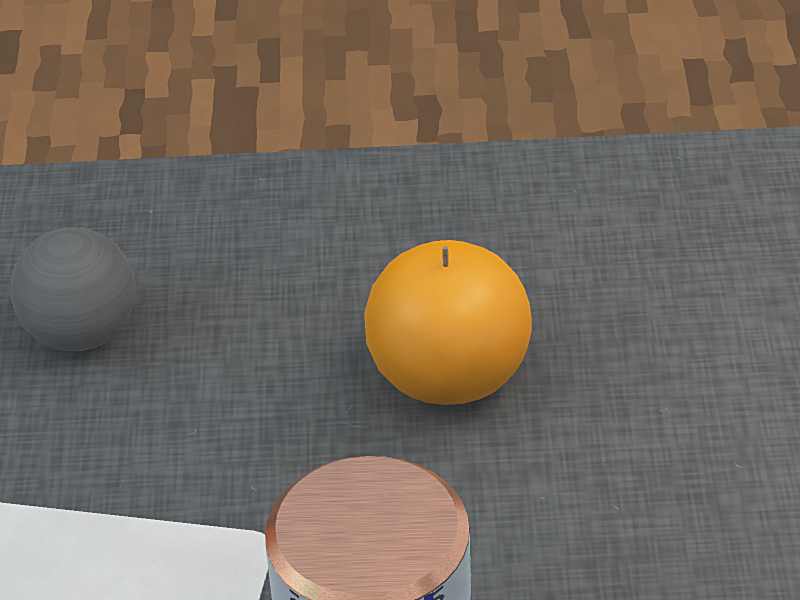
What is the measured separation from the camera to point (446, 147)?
115.2 cm

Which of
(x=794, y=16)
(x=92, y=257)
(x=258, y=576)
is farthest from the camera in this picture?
(x=794, y=16)

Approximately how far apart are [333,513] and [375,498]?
1.7 centimetres

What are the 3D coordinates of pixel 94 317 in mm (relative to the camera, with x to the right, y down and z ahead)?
(-137, 8, 1020)

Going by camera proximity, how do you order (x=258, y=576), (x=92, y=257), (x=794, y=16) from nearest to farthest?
1. (x=258, y=576)
2. (x=92, y=257)
3. (x=794, y=16)

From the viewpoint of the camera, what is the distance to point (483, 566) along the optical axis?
948 millimetres

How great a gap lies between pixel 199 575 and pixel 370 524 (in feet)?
0.495

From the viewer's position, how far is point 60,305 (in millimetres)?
1015

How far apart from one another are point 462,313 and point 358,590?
0.203m

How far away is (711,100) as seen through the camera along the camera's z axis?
2626 mm

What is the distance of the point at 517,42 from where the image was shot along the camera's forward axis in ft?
8.934

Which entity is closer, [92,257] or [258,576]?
[258,576]

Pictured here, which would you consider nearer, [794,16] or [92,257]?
[92,257]

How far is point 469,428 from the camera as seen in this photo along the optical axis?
100.7 centimetres

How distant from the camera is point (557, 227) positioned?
1104 mm

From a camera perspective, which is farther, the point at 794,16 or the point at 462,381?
the point at 794,16

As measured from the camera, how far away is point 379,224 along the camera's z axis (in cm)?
111.0

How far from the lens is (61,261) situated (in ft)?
3.336

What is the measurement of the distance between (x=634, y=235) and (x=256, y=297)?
185 mm

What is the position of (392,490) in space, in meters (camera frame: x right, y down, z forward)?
(-0.003, 0.070, 0.833)

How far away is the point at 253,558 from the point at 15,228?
0.829 ft

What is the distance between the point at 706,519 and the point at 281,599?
22.4cm

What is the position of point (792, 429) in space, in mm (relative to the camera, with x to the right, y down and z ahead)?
(172, 57, 999)
